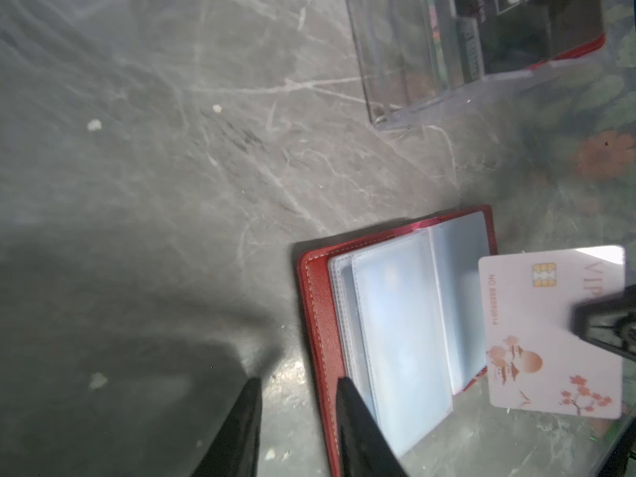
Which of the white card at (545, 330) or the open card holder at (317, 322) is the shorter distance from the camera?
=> The open card holder.
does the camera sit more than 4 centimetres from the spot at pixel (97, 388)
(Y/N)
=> Y.
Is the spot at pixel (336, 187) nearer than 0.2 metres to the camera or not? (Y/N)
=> Y.
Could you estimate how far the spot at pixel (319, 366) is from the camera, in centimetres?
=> Approx. 11.6 centimetres.
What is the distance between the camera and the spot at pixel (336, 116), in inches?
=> Approx. 5.2 inches.
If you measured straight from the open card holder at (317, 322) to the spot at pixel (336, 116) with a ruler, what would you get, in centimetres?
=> Approx. 9.2 centimetres.
